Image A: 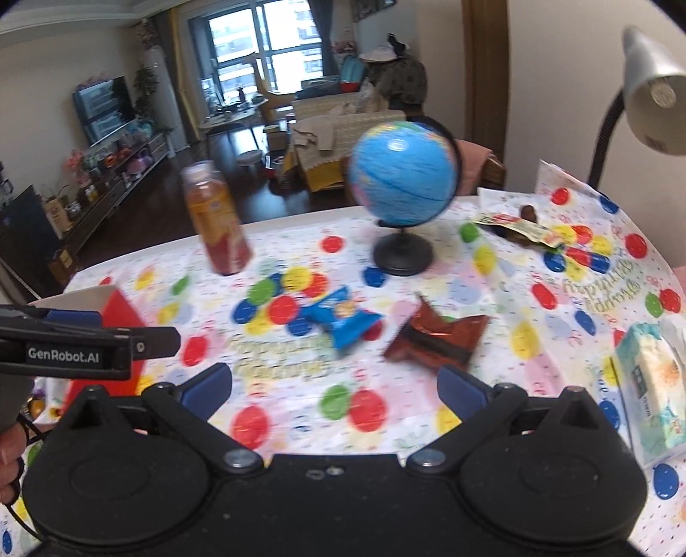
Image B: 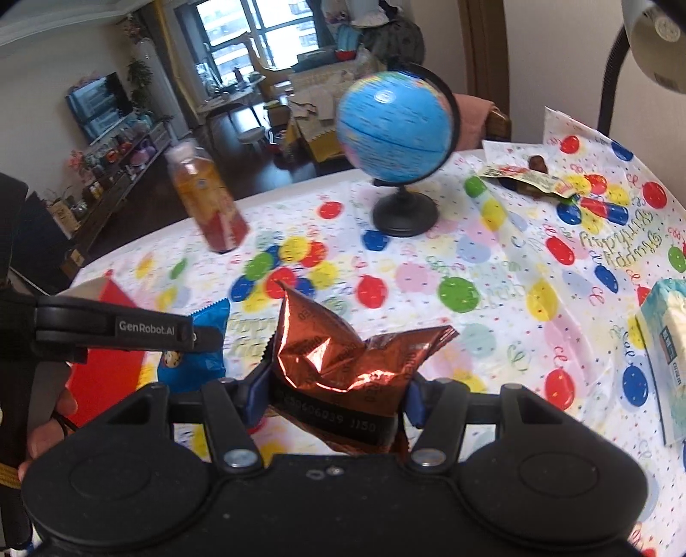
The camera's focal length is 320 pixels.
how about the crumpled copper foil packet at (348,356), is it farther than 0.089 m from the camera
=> yes
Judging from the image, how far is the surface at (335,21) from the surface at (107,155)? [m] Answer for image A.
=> 3.41
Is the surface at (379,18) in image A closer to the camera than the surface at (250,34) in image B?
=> yes
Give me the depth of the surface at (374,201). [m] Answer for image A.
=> 0.38
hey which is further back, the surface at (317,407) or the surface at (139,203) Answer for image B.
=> surface at (139,203)
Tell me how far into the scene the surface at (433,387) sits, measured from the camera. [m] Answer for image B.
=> 0.10
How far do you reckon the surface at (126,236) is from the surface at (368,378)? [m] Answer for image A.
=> 2.78
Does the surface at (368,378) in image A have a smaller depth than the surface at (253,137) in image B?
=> yes
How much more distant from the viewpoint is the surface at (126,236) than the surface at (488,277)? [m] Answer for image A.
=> 1.90
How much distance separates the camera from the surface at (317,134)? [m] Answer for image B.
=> 1.78
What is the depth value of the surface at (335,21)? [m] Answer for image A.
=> 3.23
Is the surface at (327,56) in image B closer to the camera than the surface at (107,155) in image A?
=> yes
